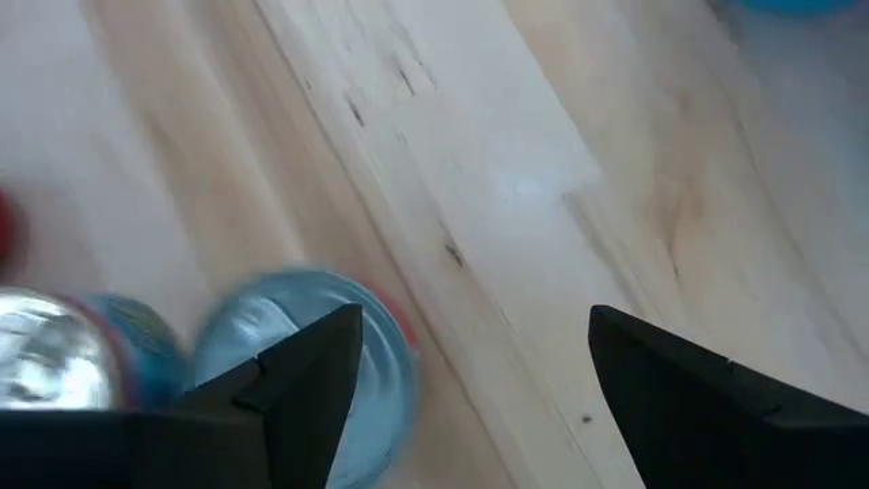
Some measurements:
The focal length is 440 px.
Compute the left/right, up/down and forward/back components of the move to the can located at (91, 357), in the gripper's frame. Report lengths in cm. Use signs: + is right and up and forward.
[-13.2, -3.5, 3.5]

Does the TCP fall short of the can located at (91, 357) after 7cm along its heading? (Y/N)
N

